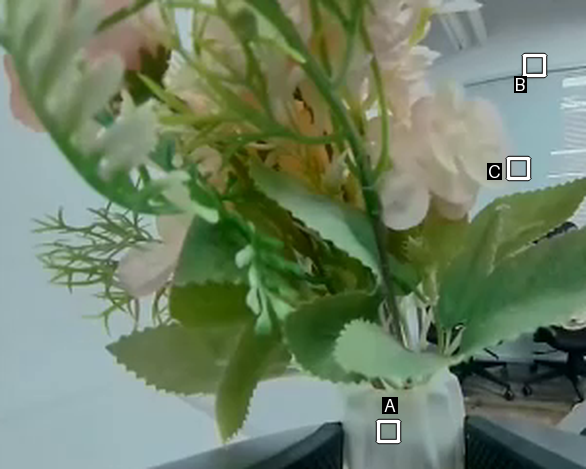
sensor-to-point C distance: 173.5 cm
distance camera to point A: 8.3 cm
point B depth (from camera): 160.5 cm
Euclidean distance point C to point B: 83.7 cm
